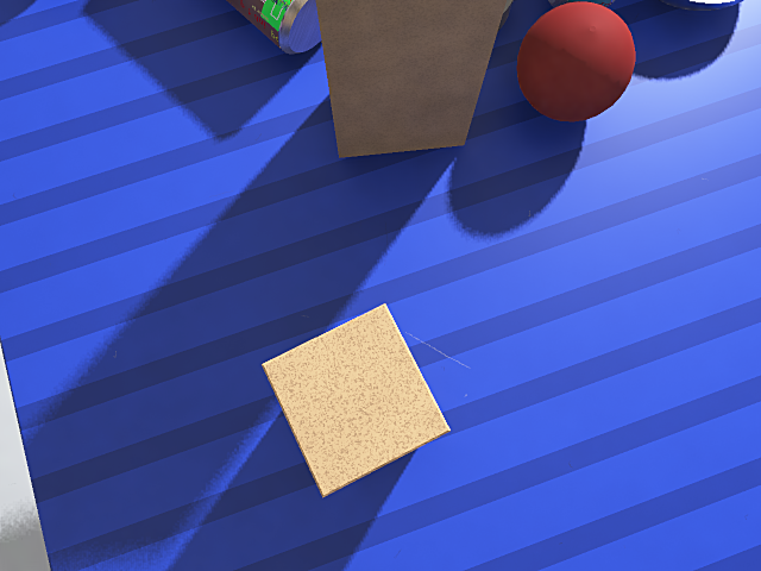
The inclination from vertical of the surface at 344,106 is 0°.
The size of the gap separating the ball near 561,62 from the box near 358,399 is 16 cm.
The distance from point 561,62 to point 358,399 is 22 cm.
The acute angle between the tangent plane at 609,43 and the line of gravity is 69°.
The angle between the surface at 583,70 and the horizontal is 38°.
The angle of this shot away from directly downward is 13°.
